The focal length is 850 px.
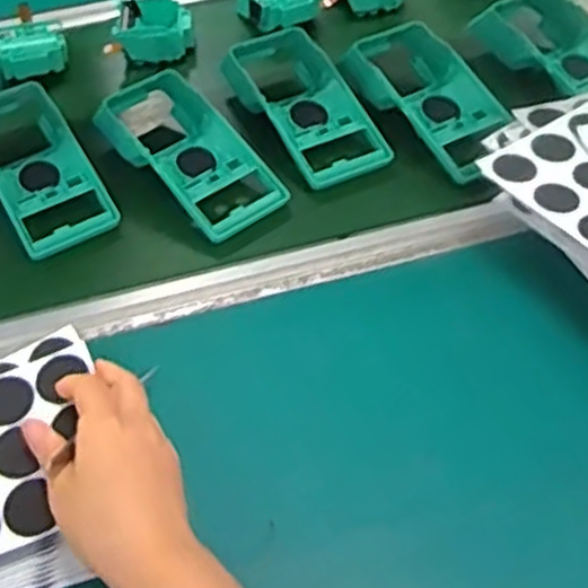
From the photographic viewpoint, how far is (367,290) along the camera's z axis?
2.093ft

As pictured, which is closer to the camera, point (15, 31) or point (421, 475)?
point (421, 475)

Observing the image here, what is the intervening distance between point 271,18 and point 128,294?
15.33 inches

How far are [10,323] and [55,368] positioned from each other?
0.088 metres

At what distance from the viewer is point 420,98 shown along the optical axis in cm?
78.9

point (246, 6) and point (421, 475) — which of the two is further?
point (246, 6)

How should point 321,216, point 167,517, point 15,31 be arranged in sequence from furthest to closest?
point 15,31 > point 321,216 > point 167,517

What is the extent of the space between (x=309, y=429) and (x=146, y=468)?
137 millimetres

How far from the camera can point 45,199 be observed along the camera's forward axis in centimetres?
68.9

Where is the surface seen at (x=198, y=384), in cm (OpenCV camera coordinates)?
(-6.6, 5.9, 58.7)

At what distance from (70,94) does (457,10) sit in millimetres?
468

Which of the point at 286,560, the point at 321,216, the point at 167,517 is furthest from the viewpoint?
the point at 321,216

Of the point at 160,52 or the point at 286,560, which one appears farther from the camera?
the point at 160,52

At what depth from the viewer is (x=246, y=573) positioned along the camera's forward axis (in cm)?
52.5

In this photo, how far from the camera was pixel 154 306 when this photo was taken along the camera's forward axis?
0.633 metres

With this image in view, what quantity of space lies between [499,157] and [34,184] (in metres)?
0.376

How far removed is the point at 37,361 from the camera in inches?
22.13

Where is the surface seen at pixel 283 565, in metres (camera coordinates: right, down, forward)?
(-0.008, 0.154, 0.529)

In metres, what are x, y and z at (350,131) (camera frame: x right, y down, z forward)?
(0.050, -0.145, 0.756)

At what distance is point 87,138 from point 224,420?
33.7cm

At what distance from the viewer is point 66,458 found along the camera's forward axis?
0.483m

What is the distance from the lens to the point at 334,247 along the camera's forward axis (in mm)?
679

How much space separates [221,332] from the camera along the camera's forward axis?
614 millimetres
